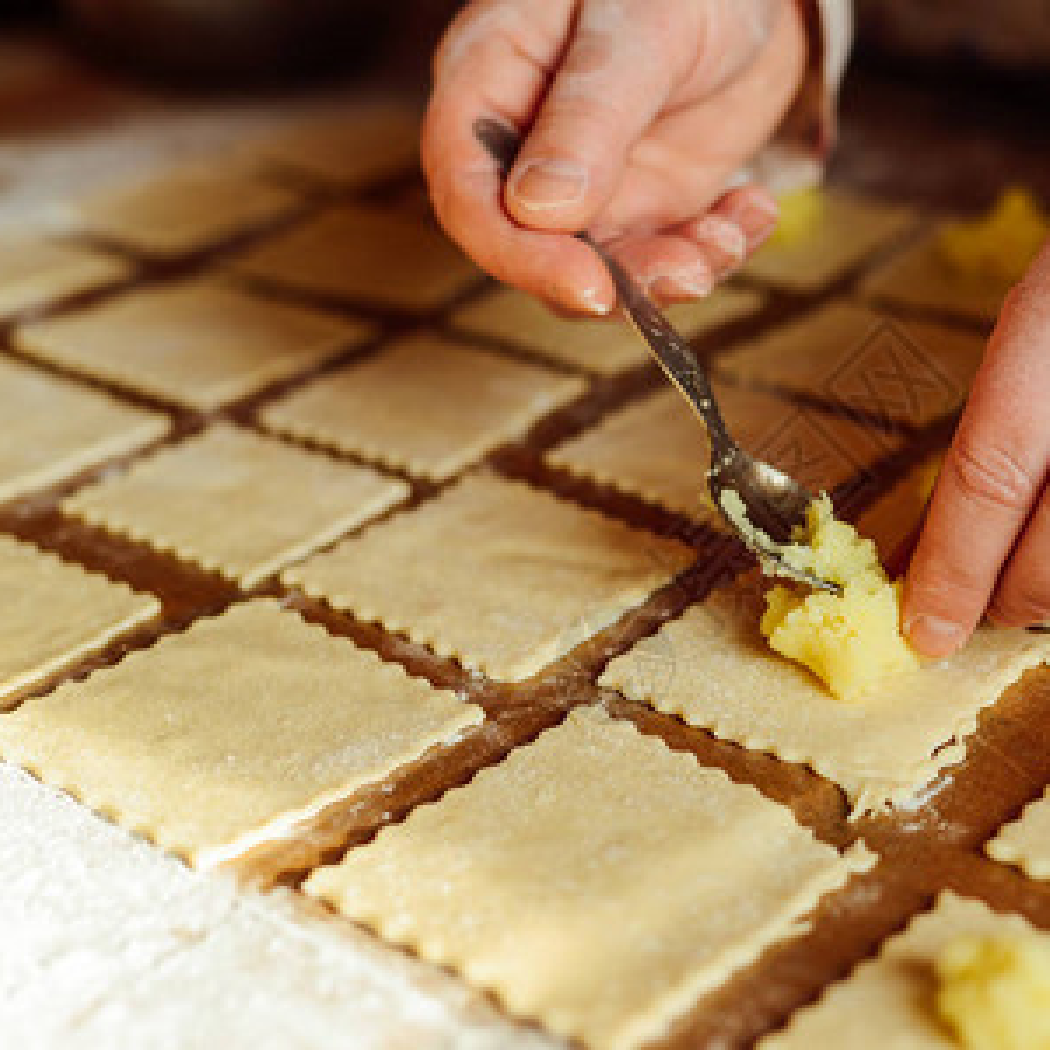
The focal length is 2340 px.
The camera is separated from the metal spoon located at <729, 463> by 45 centimetres.
